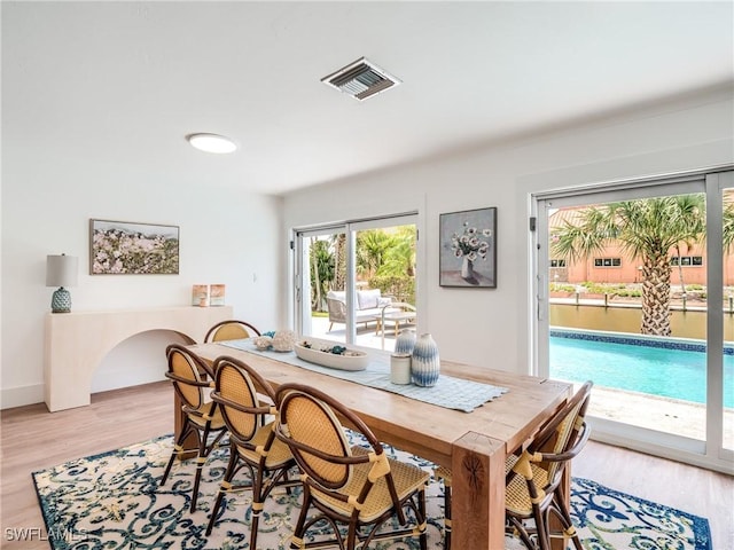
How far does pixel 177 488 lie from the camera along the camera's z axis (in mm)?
2148

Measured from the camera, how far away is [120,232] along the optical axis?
3984 mm

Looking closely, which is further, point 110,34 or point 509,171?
point 509,171

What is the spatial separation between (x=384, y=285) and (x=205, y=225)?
2.39 m

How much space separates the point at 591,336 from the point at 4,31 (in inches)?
160

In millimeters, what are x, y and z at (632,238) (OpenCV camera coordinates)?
(1971, -268, 2760)

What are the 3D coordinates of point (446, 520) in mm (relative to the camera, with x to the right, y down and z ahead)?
(340, 1050, 1587)

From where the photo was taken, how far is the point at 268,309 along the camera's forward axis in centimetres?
534

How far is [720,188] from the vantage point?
7.74ft

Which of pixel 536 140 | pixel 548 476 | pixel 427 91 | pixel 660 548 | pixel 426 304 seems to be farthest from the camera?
pixel 426 304

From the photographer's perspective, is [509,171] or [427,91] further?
[509,171]

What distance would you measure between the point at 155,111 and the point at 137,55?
691 millimetres

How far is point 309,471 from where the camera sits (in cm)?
137

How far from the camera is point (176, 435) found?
257 cm

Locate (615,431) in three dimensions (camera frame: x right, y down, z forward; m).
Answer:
(1.84, 1.16, 2.76)

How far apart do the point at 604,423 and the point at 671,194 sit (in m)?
1.73

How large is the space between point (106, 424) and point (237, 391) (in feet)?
7.43

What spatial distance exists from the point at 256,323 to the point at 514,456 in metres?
4.17

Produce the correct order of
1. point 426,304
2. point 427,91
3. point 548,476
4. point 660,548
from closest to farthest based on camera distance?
point 548,476, point 660,548, point 427,91, point 426,304

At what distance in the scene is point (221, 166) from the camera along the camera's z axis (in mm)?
3877

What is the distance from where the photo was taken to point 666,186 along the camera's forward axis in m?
2.56

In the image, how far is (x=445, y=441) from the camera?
1156 millimetres

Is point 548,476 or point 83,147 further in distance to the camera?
point 83,147
